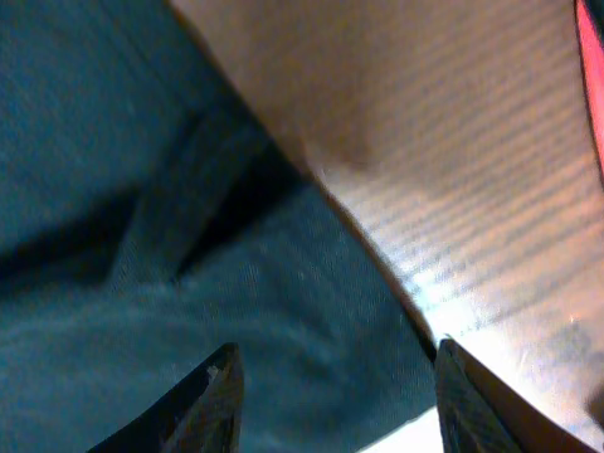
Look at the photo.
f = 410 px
### Camera distance of pixel <96, 19>?
About 5.0 inches

### Camera distance of the fabric at <76, 252>?
About 6.1 inches

### Camera distance of pixel <475, 415>?
About 2.7 inches

